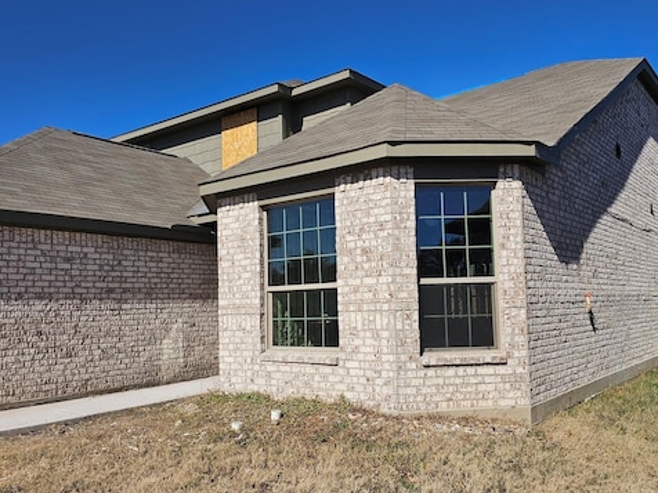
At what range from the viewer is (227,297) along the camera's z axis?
910cm

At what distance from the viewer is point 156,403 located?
880 cm

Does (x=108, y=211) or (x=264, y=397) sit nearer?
(x=264, y=397)

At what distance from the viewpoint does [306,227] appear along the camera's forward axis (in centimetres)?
843

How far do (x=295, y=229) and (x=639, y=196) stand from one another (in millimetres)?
8346

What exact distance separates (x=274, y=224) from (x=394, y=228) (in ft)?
7.70

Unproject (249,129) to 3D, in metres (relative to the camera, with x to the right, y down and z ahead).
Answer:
(-2.17, -3.21, 15.47)

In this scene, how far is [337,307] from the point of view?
7.75 metres

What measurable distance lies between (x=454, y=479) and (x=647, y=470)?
206cm

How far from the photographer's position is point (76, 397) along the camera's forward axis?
966cm

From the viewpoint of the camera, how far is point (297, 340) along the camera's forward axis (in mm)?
8372

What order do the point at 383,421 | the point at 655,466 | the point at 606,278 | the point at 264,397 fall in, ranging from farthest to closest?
the point at 606,278 > the point at 264,397 > the point at 383,421 > the point at 655,466

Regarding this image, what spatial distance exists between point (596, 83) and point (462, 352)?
7.14m

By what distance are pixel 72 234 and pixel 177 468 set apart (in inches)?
231

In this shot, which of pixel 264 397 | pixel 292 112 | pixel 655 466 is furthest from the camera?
pixel 292 112

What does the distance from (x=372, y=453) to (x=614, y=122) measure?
885 cm

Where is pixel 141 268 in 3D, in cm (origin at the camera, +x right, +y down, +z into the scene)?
(-362, 43, 1087)

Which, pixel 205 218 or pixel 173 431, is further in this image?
pixel 205 218

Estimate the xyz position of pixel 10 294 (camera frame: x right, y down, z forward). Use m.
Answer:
(-5.13, 0.79, 9.09)

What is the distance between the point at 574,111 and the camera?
30.7 ft

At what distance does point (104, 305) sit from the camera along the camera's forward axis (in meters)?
10.2

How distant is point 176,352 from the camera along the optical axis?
11.3 m

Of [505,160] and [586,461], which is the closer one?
[586,461]
